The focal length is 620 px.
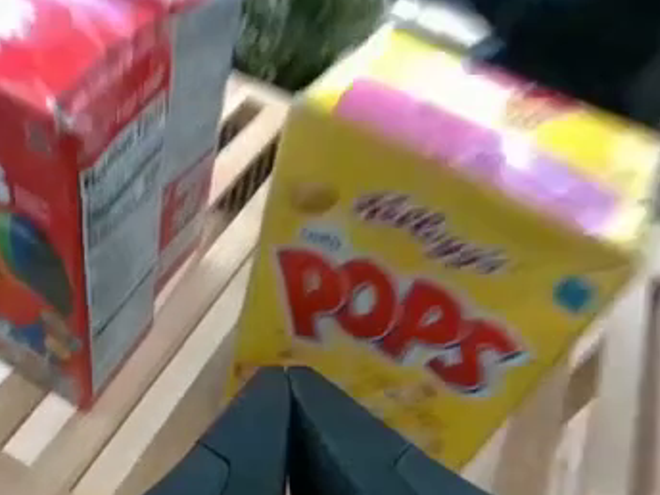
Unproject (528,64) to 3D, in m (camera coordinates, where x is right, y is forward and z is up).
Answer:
(0.065, 0.224, 0.061)

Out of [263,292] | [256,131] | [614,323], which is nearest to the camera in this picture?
[263,292]

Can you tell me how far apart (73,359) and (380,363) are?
0.089 metres

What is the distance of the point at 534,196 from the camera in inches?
4.81

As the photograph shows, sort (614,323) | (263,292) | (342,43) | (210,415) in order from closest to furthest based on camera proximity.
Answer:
1. (263,292)
2. (210,415)
3. (614,323)
4. (342,43)

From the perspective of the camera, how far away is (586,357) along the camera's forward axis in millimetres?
269

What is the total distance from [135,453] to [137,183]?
93 mm

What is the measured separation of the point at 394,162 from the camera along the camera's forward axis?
127mm

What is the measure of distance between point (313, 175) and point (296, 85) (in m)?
0.306

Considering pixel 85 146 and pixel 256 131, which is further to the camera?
pixel 256 131

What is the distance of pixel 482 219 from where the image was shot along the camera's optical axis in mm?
127

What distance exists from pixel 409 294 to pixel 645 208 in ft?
0.157

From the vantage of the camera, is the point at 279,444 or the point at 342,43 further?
the point at 342,43

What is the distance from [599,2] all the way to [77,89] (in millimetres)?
145

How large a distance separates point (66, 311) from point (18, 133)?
0.055 meters

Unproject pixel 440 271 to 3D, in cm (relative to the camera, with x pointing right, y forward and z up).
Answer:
(2.3, 13.8, -0.5)

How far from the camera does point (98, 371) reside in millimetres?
186

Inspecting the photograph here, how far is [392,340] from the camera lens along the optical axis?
15.3 centimetres

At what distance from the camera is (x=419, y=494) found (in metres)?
0.063

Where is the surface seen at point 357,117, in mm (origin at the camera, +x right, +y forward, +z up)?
(5, 127, 25)

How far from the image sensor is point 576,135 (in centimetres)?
13.8

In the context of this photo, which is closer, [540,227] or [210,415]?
[540,227]

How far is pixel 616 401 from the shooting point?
0.255 meters
